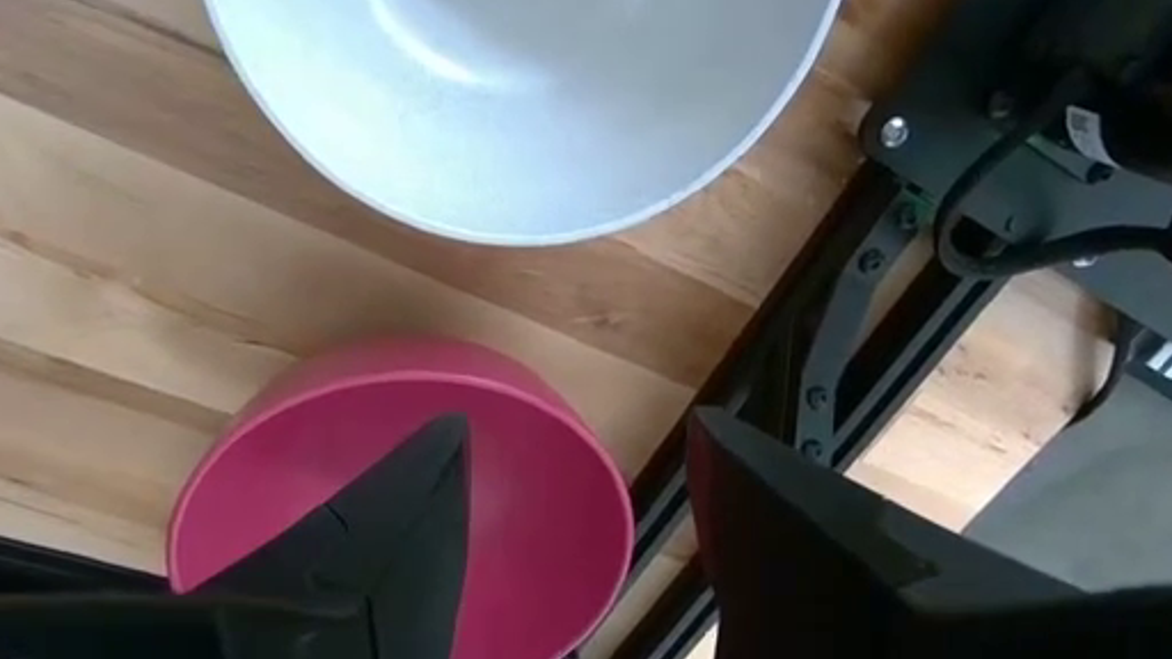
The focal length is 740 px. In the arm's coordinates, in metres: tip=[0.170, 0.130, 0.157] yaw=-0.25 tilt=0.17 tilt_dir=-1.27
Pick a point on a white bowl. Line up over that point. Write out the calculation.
White bowl: at (520, 60)
Going straight down, the gripper lands at: (519, 188)
Offset right in the image ≈ 0.006 m
Offset up in the image ≈ 0.023 m
Image right, in the arm's axes = (cos(yaw), sin(yaw)) = (cos(-0.25), sin(-0.25)) = (0.969, -0.247)
Image up, in the arm's axes = (-sin(yaw), cos(yaw)) = (0.247, 0.969)
Move = offset right * image right + offset up * image up = 0.006 * (0.969, -0.247) + 0.023 * (0.247, 0.969) = (0.011, 0.021) m
Target = tip + move = (0.170, 0.130) + (0.011, 0.021) = (0.181, 0.151) m
Distance to move = sqrt(0.011^2 + 0.021^2) = 0.024 m
Lined up already (within 0.02 m)? 0.024 >= 0.02, so no
